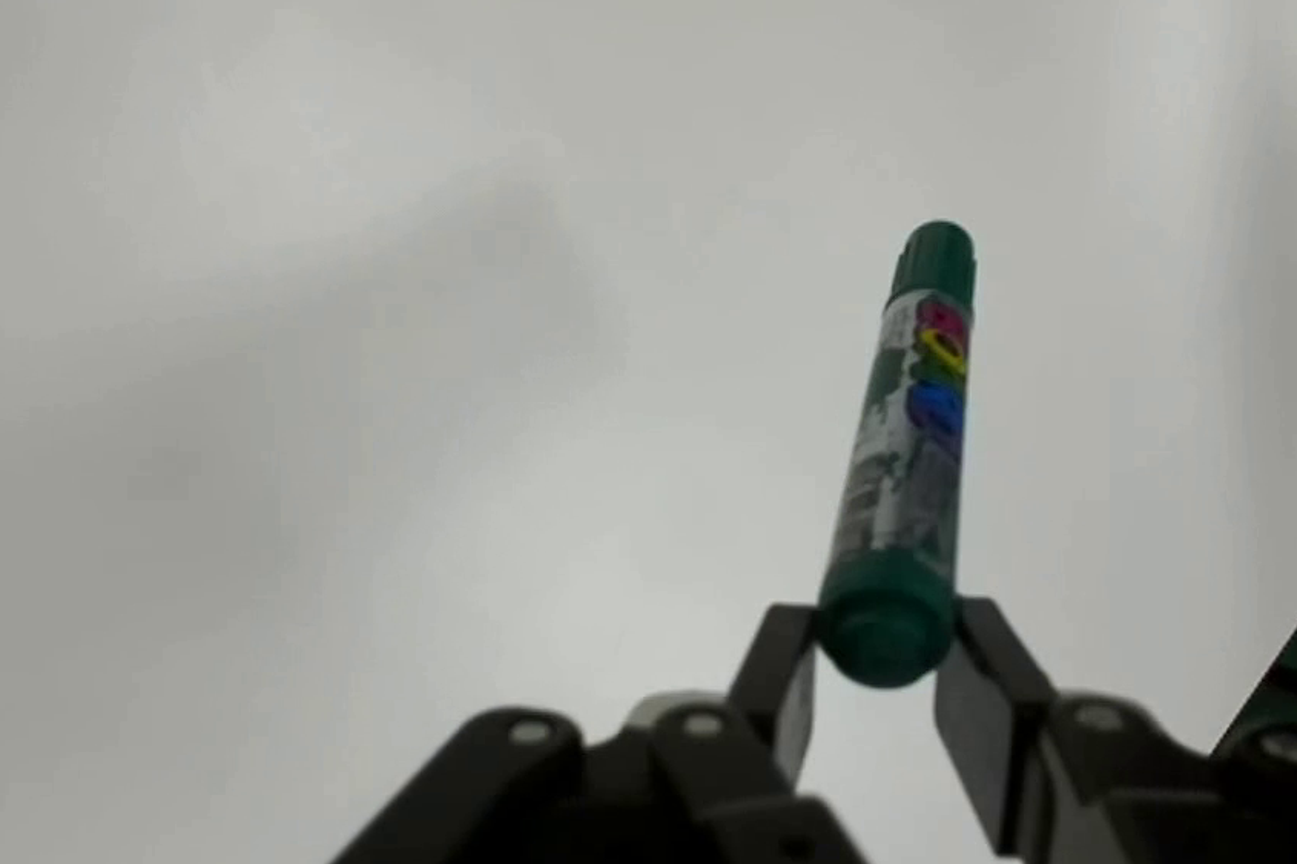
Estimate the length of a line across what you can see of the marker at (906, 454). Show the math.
Actual size ≈ 1.7 cm
Edges: (854, 451), (961, 458)
Apparent size = sqrt((961 - 854)^2 + (458 - 451)^2) = 107 px
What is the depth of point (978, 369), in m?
0.42
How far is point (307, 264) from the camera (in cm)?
26.1
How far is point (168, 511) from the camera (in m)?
0.26
